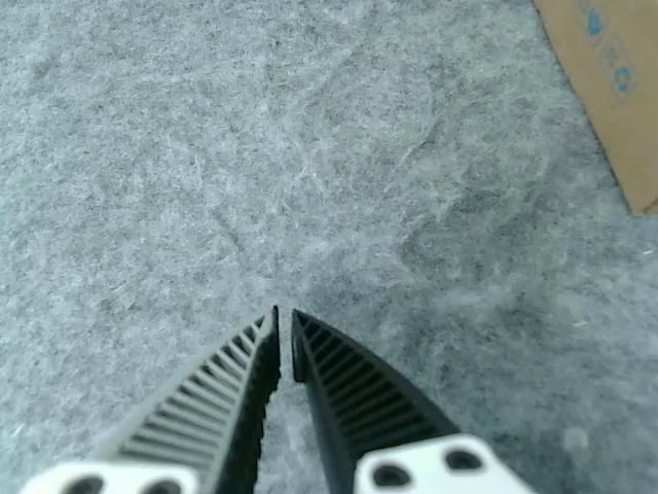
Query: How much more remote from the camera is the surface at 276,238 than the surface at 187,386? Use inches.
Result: 3.2 inches
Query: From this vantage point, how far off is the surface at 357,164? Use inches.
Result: 7.2 inches
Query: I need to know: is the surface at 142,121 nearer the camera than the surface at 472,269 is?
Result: no
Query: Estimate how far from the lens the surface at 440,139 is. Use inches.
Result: 7.1 inches
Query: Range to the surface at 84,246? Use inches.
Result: 7.3 inches
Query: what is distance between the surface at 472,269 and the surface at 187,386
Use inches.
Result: 4.2 inches
